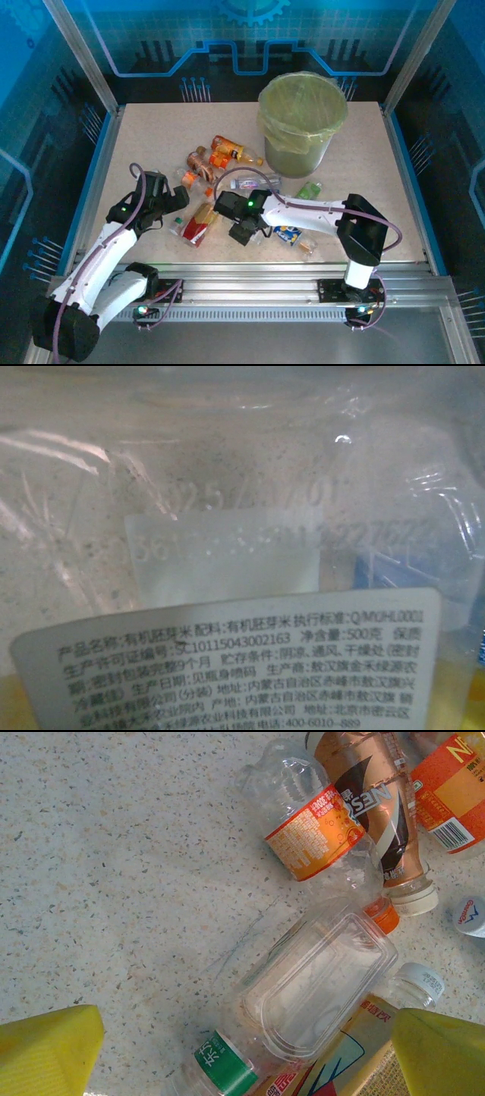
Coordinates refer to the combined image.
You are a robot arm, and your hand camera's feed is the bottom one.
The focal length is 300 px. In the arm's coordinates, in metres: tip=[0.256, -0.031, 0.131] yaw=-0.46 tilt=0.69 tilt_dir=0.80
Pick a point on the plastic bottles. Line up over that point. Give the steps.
Plastic bottles: pixel (317, 982)
Going straight down, the gripper lands at: (205, 992)
Offset right in the picture ~ 0.060 m
Offset up in the picture ~ 0.008 m
Picture right, in the arm's axes = (cos(yaw), sin(yaw)) = (cos(-0.46), sin(-0.46)) = (0.896, -0.444)
Picture up, in the arm's axes = (-sin(yaw), cos(yaw)) = (0.444, 0.896)
Move = offset right * picture right + offset up * picture up = 0.060 * (0.896, -0.444) + 0.008 * (0.444, 0.896) = (0.057, -0.019) m
Goal = tip + move = (0.256, -0.031) + (0.057, -0.019) = (0.313, -0.050) m
Length of the move = sqrt(0.057**2 + (-0.019)**2) = 0.060 m
Lined up before moving (within 0.02 m)? 0.060 >= 0.02, so no
